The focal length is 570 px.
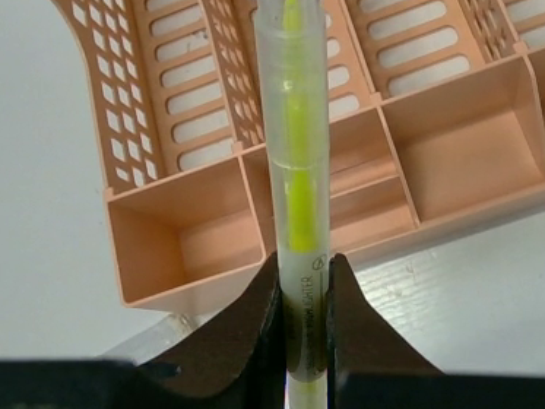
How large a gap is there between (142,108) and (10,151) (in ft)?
0.43

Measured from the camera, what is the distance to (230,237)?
0.40 metres

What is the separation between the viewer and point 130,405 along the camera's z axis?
35mm

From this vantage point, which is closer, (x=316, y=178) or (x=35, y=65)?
(x=316, y=178)

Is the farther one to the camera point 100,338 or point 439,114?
point 100,338

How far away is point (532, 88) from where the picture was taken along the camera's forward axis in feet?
0.92

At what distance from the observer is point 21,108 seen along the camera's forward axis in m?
0.48

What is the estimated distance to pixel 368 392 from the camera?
3.3 centimetres

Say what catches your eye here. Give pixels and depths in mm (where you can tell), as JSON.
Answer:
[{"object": "clear highlighter", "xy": [292, 105]}, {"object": "peach file rack", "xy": [453, 154], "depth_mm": 343}]

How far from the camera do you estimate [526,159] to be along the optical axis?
1.074ft

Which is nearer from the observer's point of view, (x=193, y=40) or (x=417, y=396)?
(x=417, y=396)

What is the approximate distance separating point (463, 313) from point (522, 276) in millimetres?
42

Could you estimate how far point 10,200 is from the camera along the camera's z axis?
1.522ft

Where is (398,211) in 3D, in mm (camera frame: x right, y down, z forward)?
(80, 4, 357)

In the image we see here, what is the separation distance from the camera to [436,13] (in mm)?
393

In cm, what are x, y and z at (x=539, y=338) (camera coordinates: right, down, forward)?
(15.9, 8.0, 32.5)

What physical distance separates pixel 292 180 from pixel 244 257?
0.989ft

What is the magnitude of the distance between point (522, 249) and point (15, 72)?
16.56 inches
